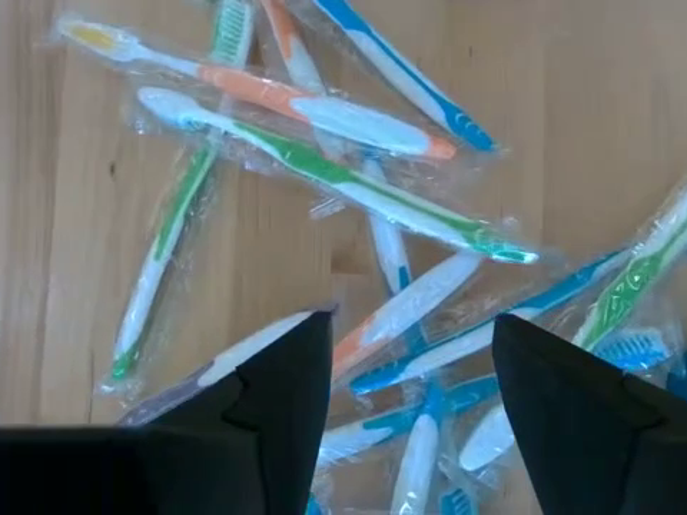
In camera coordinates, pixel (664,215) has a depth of eighteen centimetres.
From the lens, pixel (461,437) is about nineteen centimetres away.
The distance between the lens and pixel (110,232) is twenty-three centimetres.
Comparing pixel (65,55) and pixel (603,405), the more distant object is pixel (65,55).
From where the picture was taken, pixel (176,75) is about twenty-two centimetres away.
